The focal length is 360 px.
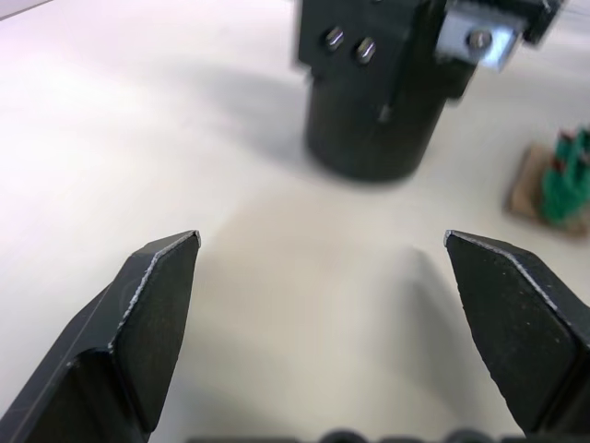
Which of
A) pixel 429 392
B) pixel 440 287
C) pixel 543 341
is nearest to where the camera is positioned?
pixel 543 341

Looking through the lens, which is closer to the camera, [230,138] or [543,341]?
[543,341]

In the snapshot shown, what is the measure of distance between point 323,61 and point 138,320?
7.7cm

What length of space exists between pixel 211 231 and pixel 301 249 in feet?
0.095

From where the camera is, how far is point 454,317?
0.099 metres

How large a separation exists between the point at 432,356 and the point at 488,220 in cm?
5.9

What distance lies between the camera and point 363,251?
113mm

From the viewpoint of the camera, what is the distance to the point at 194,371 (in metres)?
0.084

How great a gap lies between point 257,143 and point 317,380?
0.095 meters

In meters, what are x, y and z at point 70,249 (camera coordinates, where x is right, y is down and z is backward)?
(-0.067, 0.009, -0.107)

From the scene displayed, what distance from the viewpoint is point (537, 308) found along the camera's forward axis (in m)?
0.064

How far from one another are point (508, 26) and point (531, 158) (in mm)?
89

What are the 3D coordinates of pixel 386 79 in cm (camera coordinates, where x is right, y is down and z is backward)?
(2.3, -3.5, -9.0)

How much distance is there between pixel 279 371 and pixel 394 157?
0.076 metres

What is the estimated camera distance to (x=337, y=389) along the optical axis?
3.35 inches

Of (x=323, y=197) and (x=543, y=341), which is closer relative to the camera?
(x=543, y=341)

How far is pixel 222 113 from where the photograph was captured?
0.528ft

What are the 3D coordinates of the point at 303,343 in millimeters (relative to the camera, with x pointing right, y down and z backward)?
(2, 31, -92)

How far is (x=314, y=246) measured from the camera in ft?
0.371

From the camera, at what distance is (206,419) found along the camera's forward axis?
0.255 feet

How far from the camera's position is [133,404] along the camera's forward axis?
0.201 ft

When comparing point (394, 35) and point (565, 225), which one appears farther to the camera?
point (565, 225)

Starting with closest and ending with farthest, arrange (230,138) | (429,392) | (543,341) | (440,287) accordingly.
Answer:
(543,341) < (429,392) < (440,287) < (230,138)
